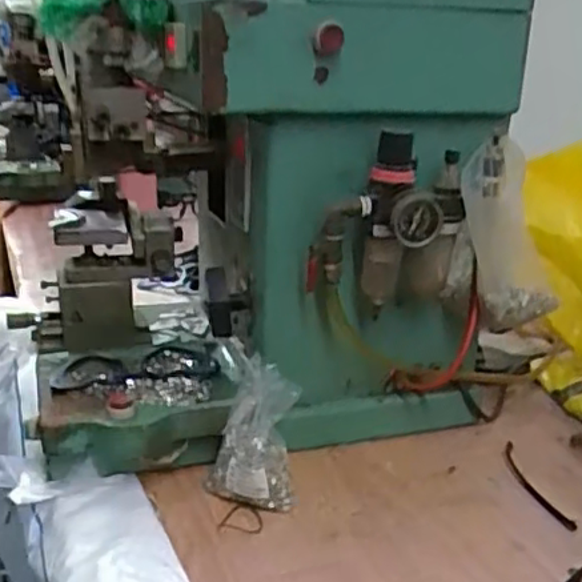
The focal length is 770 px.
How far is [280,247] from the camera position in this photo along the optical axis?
2.355ft

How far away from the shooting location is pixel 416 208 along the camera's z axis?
0.604m

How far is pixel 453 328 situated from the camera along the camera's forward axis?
29.21 inches

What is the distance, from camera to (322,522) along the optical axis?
2.054 feet

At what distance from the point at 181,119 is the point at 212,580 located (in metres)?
0.480

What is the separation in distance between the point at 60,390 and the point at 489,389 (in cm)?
43.6

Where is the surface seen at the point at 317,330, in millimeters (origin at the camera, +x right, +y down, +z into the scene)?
(25, 37, 706)

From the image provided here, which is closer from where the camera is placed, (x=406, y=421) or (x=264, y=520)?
(x=264, y=520)

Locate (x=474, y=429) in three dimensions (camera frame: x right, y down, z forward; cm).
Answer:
(18.7, 14.1, 77.6)

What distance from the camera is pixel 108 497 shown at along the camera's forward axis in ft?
2.096

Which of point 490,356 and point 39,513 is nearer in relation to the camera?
point 39,513

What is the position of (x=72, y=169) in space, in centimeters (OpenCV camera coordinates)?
(-22.1, -12.2, 78.7)

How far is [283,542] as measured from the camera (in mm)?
597

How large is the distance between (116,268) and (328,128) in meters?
0.301

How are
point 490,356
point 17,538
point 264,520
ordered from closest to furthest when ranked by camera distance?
point 264,520, point 490,356, point 17,538

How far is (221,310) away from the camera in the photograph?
0.769m

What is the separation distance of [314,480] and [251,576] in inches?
5.39

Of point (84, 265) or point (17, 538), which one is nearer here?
point (84, 265)

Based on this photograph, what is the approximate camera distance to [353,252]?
65.2cm

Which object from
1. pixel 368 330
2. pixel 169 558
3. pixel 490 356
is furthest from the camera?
pixel 490 356

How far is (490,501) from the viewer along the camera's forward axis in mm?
660

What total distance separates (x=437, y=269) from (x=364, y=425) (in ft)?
0.566

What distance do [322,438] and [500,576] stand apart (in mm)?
228
